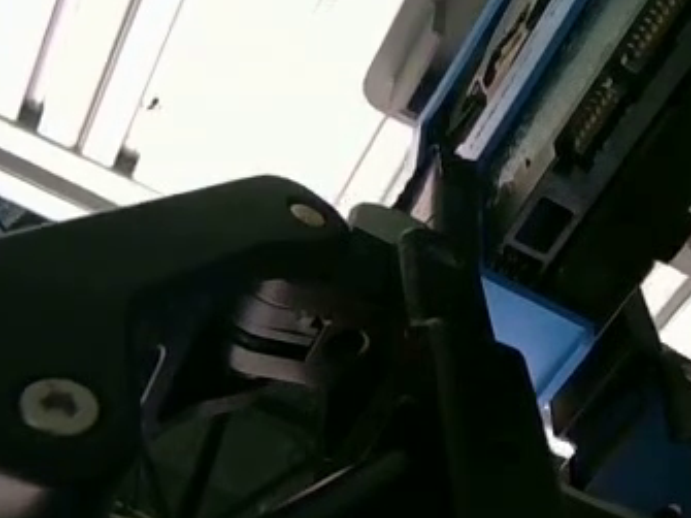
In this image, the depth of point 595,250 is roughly 12 cm.
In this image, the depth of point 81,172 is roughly 36 cm.
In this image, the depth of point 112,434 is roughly 7 cm.
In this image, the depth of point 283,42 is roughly 32 cm.
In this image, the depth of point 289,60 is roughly 33 cm.
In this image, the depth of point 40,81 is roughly 35 cm.
